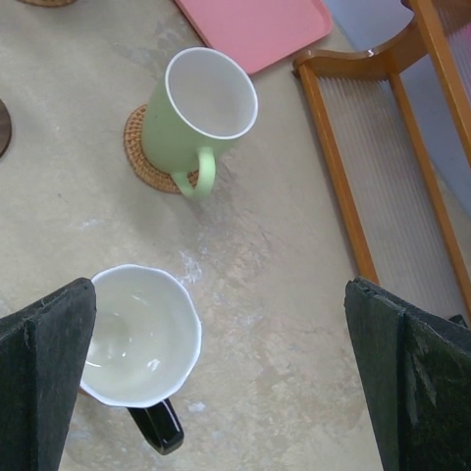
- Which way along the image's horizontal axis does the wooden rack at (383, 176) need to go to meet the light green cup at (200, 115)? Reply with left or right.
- left
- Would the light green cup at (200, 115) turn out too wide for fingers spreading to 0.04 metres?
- yes
